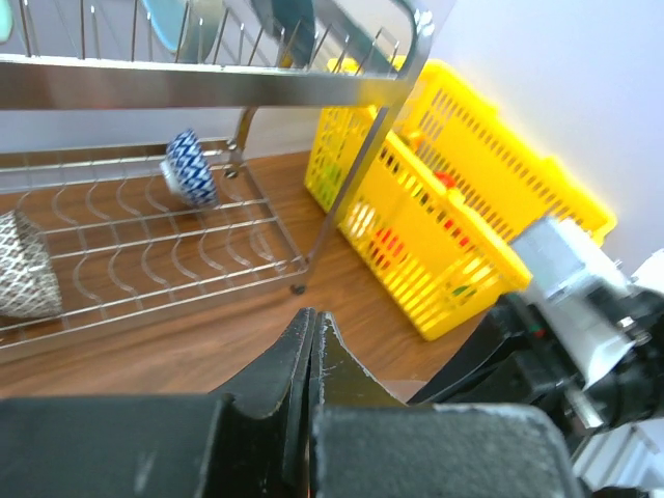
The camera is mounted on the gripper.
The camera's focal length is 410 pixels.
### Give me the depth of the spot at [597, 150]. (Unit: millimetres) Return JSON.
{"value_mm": 646}

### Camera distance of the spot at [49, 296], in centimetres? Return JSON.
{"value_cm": 45.4}

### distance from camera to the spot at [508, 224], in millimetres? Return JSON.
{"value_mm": 772}

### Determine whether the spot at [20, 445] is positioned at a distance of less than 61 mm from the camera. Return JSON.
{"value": true}

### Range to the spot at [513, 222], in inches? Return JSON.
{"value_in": 30.1}

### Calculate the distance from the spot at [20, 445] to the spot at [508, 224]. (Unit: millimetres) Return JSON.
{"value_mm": 823}

